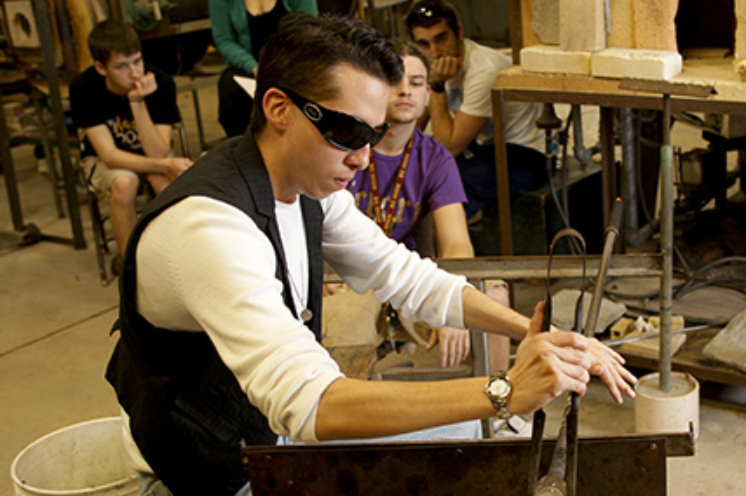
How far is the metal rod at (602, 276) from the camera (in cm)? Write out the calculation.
Opposite edges: (621, 197), (589, 337)
Physical size: about 24.8 cm
Size in pixels = sqrt((621 - 589)^2 + (337 - 197)^2) = 144 px
Focal length: about 1050 px
Depth = focal length * physical size / size in pixels = 1050 * 24.8 / 144 = 180.8 cm
